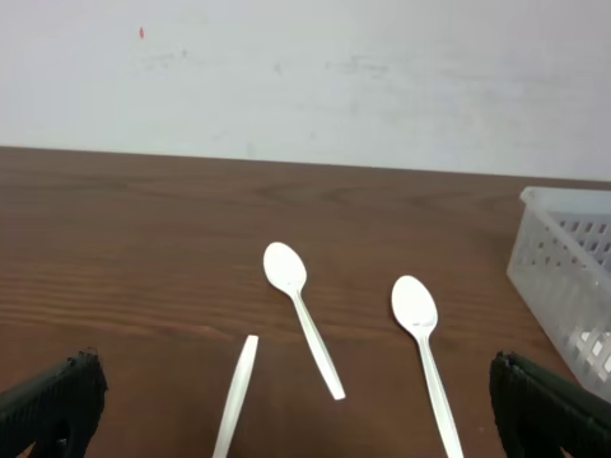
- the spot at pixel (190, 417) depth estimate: 26.2 cm
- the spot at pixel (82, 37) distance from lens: 51.2 cm
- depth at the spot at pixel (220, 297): 36.1 cm
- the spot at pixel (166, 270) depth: 38.6 cm
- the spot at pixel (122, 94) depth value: 55.2 cm
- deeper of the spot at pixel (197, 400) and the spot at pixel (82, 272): the spot at pixel (82, 272)
